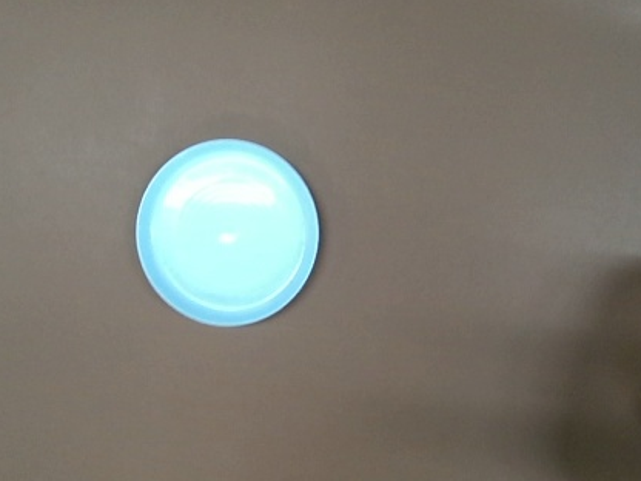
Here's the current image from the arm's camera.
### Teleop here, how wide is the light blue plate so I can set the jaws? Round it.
18 cm

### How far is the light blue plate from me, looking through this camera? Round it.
61 cm

